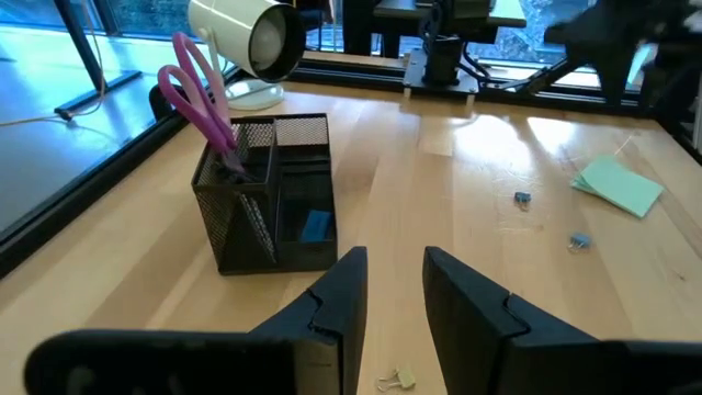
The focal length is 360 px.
Less than 500 cm from the camera: is that where point (46,72) is? Return a boolean. True
Point (449,164) closer than point (296,315)? Return a boolean. False
distance from camera to point (528,324)? Tell me briefly. Point (528,324) appears at a camera distance of 6.1 cm.
how far is point (46,72) from point (26,87) in real life
Tell me briefly. From point (26,87) to point (46,72) it is 28.7 cm.
